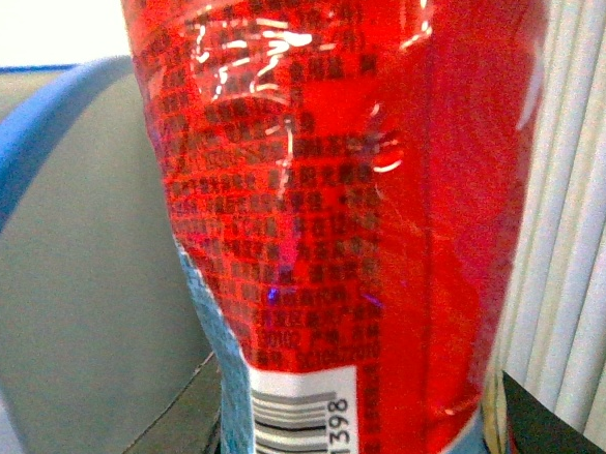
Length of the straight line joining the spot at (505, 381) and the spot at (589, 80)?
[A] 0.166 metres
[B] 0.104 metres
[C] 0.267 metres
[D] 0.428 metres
D

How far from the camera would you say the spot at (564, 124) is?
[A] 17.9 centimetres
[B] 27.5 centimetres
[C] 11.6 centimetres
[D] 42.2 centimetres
D

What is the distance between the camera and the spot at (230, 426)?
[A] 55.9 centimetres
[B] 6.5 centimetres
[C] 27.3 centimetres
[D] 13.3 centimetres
B

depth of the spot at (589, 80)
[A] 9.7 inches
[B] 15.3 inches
B

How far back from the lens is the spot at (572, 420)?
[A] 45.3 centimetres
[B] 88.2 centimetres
A

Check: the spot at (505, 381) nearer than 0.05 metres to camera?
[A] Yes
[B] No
B

